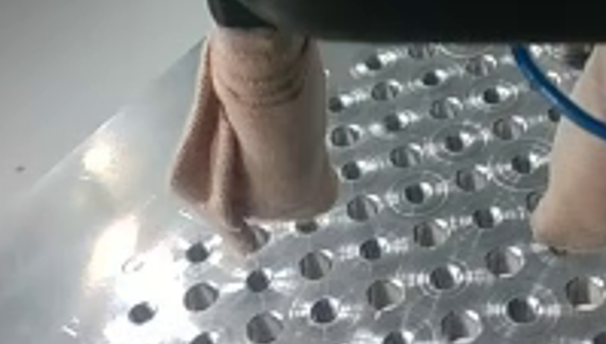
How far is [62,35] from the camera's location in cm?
160.5

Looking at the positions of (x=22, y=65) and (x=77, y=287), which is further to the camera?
(x=22, y=65)

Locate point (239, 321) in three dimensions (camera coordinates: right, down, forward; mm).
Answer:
(-15, 34, 218)

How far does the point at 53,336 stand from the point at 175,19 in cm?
137.2

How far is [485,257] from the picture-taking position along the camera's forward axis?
0.212 meters

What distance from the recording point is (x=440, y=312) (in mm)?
205

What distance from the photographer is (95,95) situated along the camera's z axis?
1458 millimetres

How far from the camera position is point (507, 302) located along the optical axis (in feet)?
0.662

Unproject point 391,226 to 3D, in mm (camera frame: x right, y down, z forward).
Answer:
(22, 13, 226)

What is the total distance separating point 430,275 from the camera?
0.698 feet

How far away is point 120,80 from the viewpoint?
1.475 meters

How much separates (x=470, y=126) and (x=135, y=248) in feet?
0.304

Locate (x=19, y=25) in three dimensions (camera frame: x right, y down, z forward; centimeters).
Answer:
(-48.9, -25.5, 165.9)

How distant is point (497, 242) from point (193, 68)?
0.401 ft

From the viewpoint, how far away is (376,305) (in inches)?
8.30

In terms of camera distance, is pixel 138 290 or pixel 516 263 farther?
pixel 138 290

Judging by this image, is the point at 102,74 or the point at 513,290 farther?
the point at 102,74

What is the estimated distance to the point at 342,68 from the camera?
0.275 meters

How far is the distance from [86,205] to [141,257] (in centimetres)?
2.9

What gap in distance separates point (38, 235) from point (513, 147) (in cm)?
12.8

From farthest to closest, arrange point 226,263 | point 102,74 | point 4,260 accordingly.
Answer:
1. point 102,74
2. point 4,260
3. point 226,263

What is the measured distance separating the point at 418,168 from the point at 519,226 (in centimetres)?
3.3

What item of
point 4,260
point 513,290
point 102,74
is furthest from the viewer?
point 102,74
